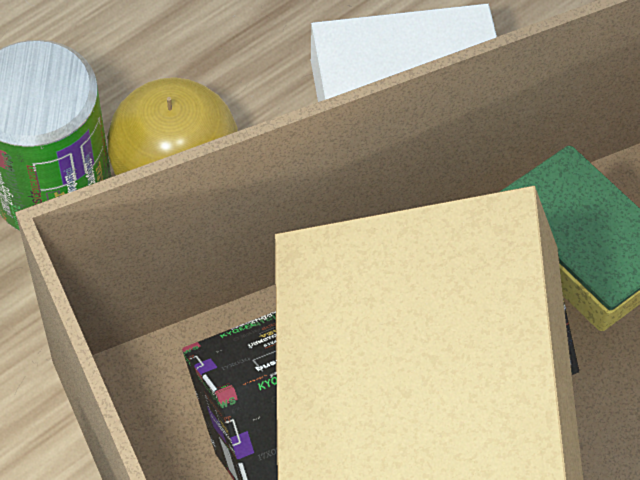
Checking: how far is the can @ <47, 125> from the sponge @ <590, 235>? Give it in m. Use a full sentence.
The distance from the can @ <47, 125> to the sponge @ <590, 235> is 0.312 m.
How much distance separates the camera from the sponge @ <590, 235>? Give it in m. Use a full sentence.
The depth at the sponge @ <590, 235> is 1.009 m.
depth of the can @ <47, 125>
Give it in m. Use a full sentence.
The estimated depth of the can @ <47, 125> from the camera is 1.010 m.
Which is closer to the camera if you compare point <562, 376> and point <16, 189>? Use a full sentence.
Weighing point <562, 376> against point <16, 189> for camera distance, the nearer is point <562, 376>.
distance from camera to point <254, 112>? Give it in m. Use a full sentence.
The range from the camera to point <254, 112> is 1.150 m.
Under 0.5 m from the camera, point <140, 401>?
No.
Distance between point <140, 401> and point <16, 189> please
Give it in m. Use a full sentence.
The distance of point <140, 401> from point <16, 189> is about 0.144 m.
